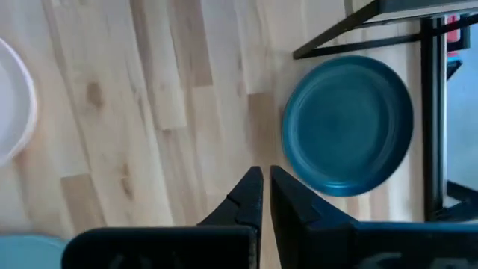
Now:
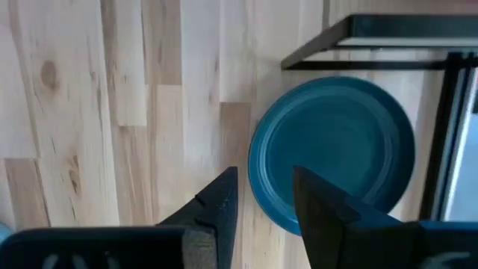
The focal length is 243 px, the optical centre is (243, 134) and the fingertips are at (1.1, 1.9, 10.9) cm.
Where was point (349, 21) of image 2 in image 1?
[377, 1]
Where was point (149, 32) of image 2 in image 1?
[179, 42]
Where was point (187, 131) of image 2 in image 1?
[223, 125]
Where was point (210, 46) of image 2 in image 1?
[233, 48]
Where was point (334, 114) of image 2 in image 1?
[344, 90]
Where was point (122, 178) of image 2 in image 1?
[170, 178]
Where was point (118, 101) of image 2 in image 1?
[159, 108]
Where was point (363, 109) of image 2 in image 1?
[366, 82]
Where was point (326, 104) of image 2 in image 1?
[336, 82]
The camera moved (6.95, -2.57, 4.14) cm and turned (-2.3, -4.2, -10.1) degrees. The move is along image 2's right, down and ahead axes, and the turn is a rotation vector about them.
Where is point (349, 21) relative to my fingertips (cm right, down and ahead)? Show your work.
In image 1: (377, 1)
Lens distortion: small
With the camera's turn undone = (377, 1) rotated by (2.3, 4.2, 10.1) degrees = (429, 10)
Parallax in x = 429 − 349 = 80 px
Pixels from centre = 429 − 243 = 186 px
Depth = (focal length × move right − pixels from centre × move ahead) ÷ parallax = (243 × 6.95 − 186 × 4.14) ÷ 80 = (1688.85 − 770.04) ÷ 80 = 918.81 ÷ 80 = 11.5 cm
Right of the camera = (x − centre x) × depth ÷ focal length = (349 − 243) × 11.5 ÷ 243 = 5.0 cm
Down from the camera = (y − centre y) × depth ÷ focal length = (21 − 134) × 11.5 ÷ 243 = -5.3 cm
Offset = (right, down, depth) − fingertips = (5.0, -5.3, 11.5) − (1.1, 1.9, 10.9) = (3.9, -7.2, 0.6) cm
Between the fingers? no
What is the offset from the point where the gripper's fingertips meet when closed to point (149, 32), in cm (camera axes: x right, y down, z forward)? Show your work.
In image 1: (179, 42)
Lens distortion: small
With the camera's turn undone = (179, 42) rotated by (2.3, 4.2, 10.1) degrees = (215, 24)
Parallax in x = 215 − 149 = 66 px
Pixels from centre = 215 − 243 = -28 px
Depth = (focal length × move right − pixels from centre × move ahead) ÷ parallax = (243 × 6.95 − (-28) × 4.14) ÷ 66 = (1688.85 − (-115.92)) ÷ 66 = 1804.77 ÷ 66 = 27.3 cm
Right of the camera = (x − centre x) × depth ÷ focal length = (149 − 243) × 27.3 ÷ 243 = -10.6 cm
Down from the camera = (y − centre y) × depth ÷ focal length = (32 − 134) × 27.3 ÷ 243 = -11.5 cm
Offset = (right, down, depth) − fingertips = (-10.6, -11.5, 27.3) − (1.1, 1.9, 10.9) = (-11.7, -13.4, 16.4) cm
Between the fingers? no
